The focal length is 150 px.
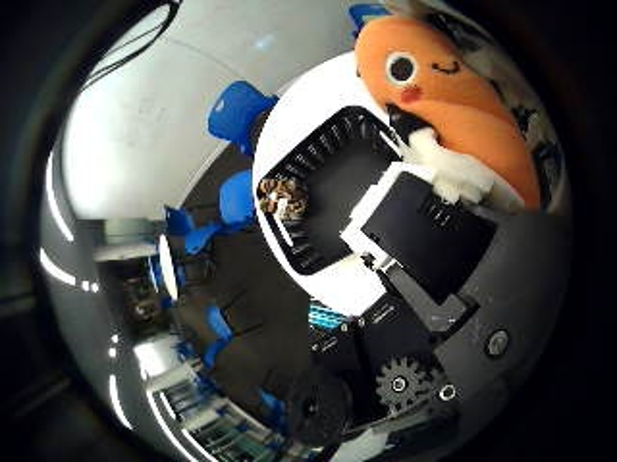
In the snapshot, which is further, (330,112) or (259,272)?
(259,272)

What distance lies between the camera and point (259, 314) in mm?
1699

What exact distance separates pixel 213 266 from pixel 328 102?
2.537m

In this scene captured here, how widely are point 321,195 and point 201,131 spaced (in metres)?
2.182

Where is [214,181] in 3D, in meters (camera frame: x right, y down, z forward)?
(-1.484, -0.762, 2.094)

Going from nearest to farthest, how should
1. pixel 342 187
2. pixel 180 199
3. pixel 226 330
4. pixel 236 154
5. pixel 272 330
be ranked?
pixel 342 187
pixel 226 330
pixel 272 330
pixel 236 154
pixel 180 199

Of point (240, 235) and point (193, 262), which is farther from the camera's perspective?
point (193, 262)

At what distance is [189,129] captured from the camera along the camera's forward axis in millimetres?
1351

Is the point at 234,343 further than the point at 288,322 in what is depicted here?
Yes

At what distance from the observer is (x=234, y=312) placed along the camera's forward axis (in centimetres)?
195.6

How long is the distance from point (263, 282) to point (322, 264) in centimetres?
153.0

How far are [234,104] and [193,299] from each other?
12.973ft

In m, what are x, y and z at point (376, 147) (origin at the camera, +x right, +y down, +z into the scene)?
(0.196, -0.223, 0.343)

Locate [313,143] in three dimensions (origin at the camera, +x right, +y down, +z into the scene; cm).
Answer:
(2.0, -22.2, 34.7)

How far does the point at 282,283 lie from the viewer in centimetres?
152.0

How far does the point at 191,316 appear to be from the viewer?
298.2cm

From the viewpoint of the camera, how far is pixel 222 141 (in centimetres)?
183.9

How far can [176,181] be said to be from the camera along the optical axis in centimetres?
212.7

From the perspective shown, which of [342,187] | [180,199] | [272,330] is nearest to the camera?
[342,187]

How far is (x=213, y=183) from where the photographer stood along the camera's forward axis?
2.123 meters

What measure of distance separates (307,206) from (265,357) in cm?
244.3

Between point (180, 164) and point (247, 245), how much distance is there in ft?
6.159

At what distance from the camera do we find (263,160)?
0.562 metres
